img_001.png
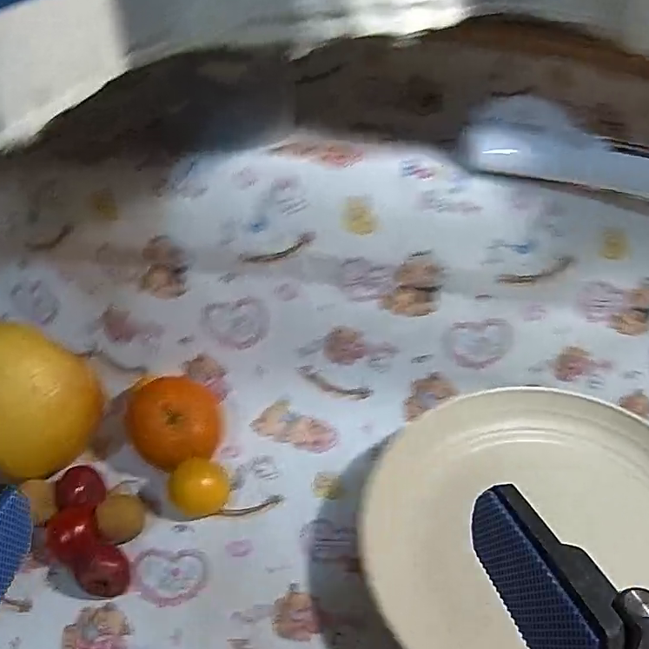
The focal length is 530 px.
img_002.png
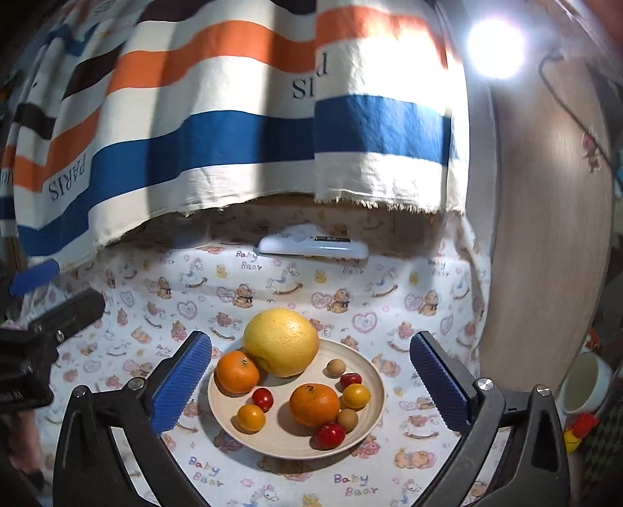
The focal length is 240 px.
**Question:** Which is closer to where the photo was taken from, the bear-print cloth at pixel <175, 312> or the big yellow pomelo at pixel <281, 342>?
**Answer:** The big yellow pomelo

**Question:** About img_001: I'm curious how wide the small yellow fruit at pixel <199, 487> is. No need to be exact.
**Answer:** About 0.03 m

